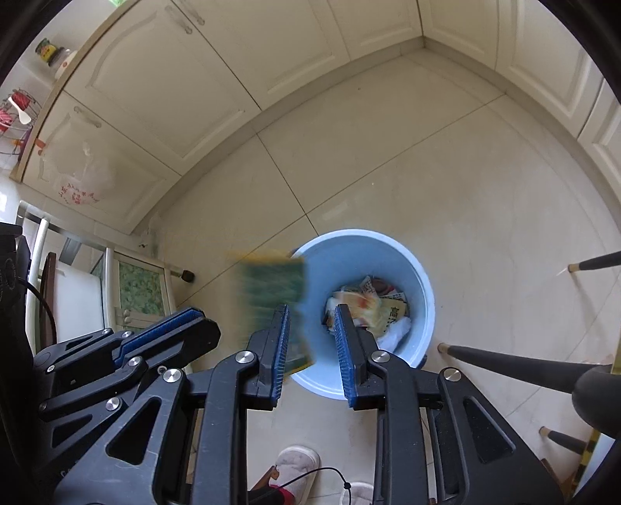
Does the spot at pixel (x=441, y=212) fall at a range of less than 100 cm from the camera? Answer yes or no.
yes
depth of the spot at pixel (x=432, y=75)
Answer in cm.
about 67.8 cm
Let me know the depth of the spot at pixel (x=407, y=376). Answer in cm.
about 6.5 cm
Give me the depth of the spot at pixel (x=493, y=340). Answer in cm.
about 40.4 cm
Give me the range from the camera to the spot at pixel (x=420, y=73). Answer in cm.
about 70.0 cm
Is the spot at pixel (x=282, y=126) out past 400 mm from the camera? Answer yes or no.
yes
